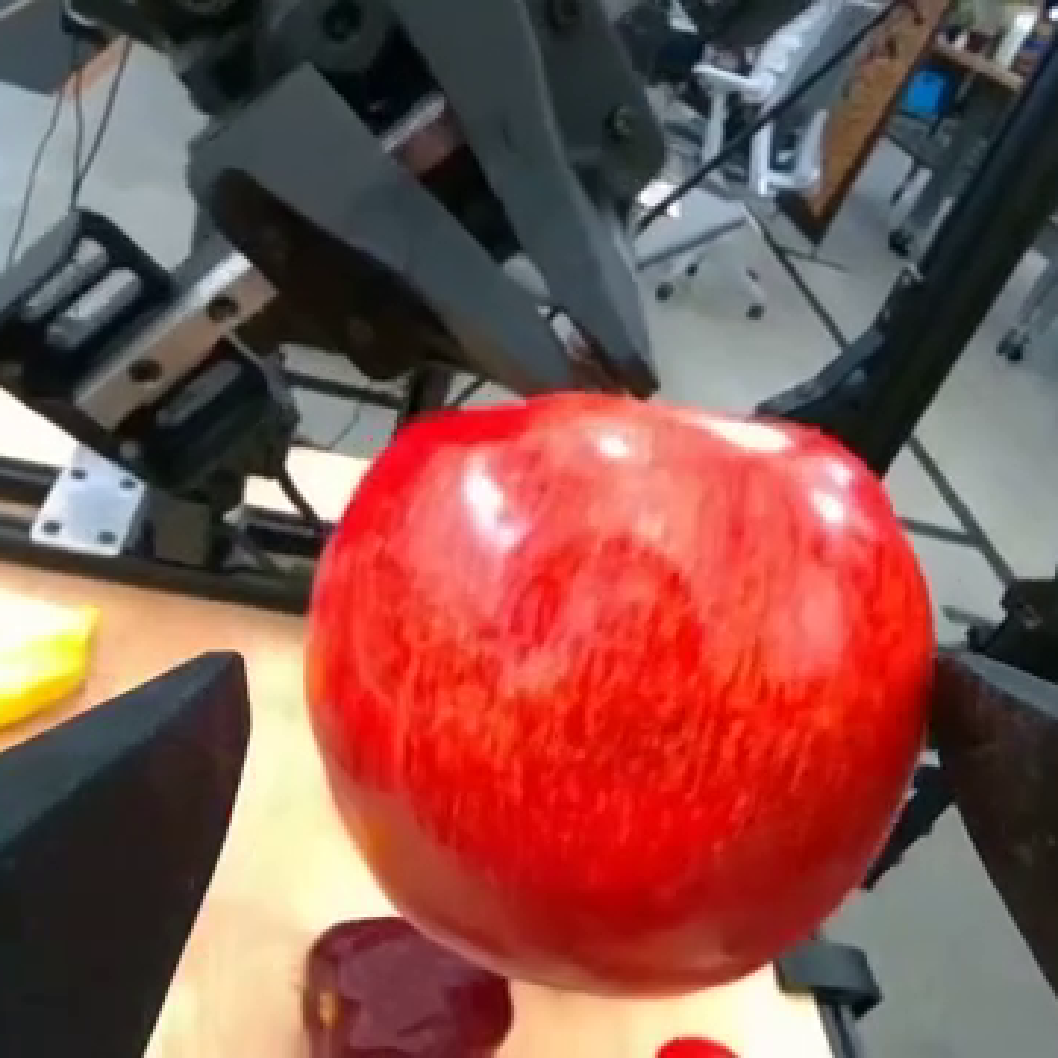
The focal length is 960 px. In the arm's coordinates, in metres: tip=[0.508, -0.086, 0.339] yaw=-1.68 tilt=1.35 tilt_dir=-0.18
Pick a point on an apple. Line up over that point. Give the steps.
Apple: pixel (624, 692)
Spot straight below the gripper: (586, 704)
Error right in the image ≈ -0.003 m
Error up in the image ≈ -0.015 m
Image right, in the arm's axes = (cos(yaw), sin(yaw)) = (cos(-1.68), sin(-1.68)) = (-0.109, -0.994)
Image up, in the arm's axes = (-sin(yaw), cos(yaw)) = (0.994, -0.109)
Move = error right × image right + error up × image up = -0.003 × (-0.109, -0.994) + (-0.015) × (0.994, -0.109) = (-0.015, 0.005) m
Target = tip + move = (0.508, -0.086) + (-0.015, 0.005) = (0.493, -0.081) m
Length of the move = √((-0.015)² + 0.005²) = 0.016 m
Lined up already (within 0.02 m)? 0.016 < 0.02, so yes
